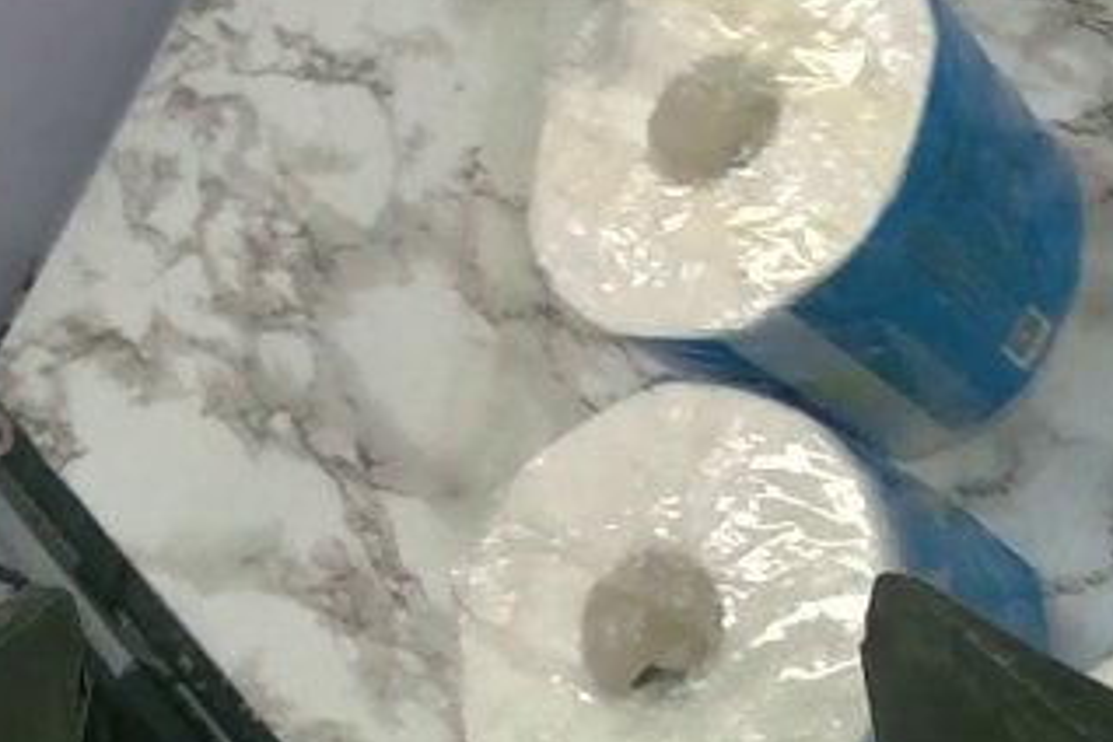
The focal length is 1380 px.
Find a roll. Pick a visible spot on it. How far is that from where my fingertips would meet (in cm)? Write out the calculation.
Where the fingertips would meet: pixel (467, 616), depth ≈ 14.9 cm
Roll: pixel (799, 190), depth ≈ 29.7 cm
Forward = object depth - fingertip depth = 29.7 - 14.9 = 14.8 cm
Right of the fingertips ≈ 6.6 cm
Down from the fingertips ≈ -7.2 cm
Distance = √(forward² + right² + down²) = √(14.8² + 6.6² + (-7.2)²) = 17.7 cm
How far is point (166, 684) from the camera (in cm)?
55.1
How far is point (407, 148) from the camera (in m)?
0.547
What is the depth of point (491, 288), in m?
0.495
